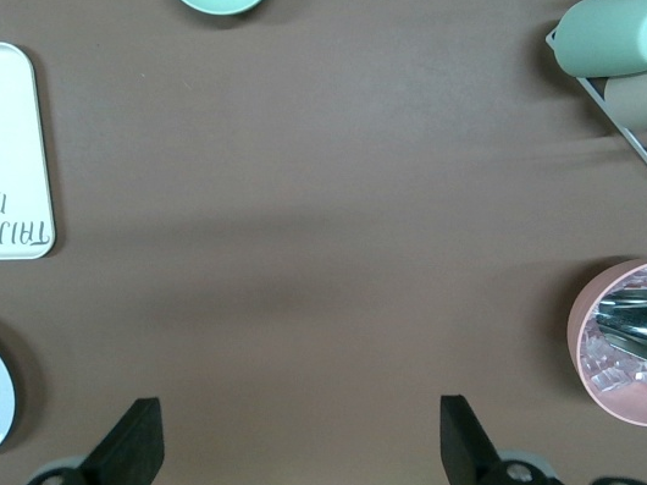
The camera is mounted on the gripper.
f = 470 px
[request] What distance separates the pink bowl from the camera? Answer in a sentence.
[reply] The estimated depth of the pink bowl from the camera is 55.5 cm.
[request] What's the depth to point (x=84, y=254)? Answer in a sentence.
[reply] From the lens, point (x=84, y=254) is about 61.9 cm away.
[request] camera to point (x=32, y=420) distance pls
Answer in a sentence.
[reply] Point (x=32, y=420) lies at roughly 67.4 cm from the camera.
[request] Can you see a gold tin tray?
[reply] No
